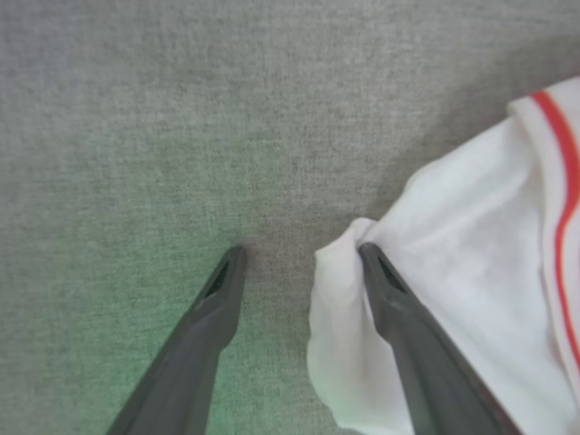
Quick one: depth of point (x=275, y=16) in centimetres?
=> 9.4 cm
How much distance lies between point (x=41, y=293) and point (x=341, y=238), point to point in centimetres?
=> 10.1 cm
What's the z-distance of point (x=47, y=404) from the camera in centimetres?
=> 10.4 cm
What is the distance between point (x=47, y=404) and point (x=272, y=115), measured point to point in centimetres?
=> 12.7 cm
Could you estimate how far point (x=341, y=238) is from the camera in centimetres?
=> 9.7 cm
